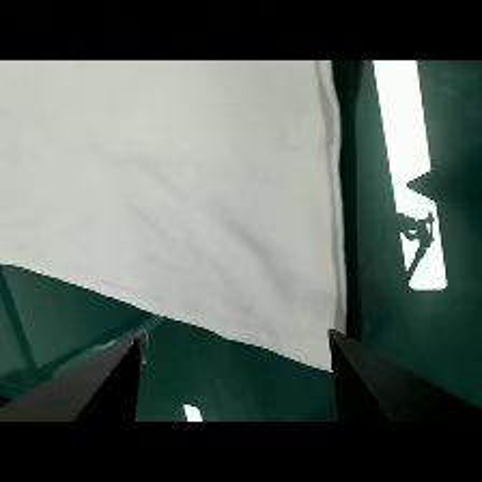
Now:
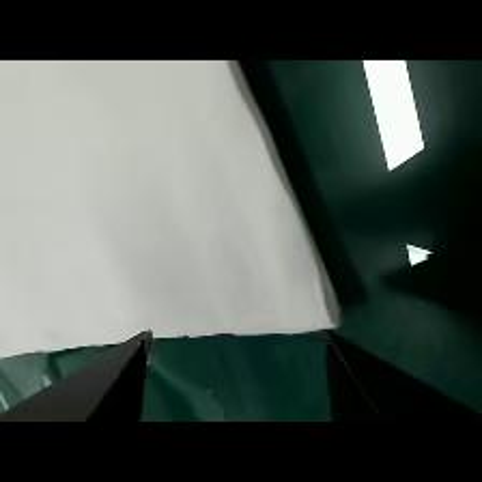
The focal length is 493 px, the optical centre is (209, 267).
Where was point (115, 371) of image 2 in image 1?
on the gripper
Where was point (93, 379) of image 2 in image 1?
on the gripper
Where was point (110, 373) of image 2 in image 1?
on the gripper
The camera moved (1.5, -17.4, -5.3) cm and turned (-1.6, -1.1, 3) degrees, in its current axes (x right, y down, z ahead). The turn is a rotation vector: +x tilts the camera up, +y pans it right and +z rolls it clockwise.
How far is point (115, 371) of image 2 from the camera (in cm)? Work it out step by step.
Match in image 1: it moves with the camera, so can't triangulate
Depth by eye ~ 12.7 cm
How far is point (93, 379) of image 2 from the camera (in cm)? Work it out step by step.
Match in image 1: it moves with the camera, so can't triangulate
Depth by eye ~ 12.1 cm
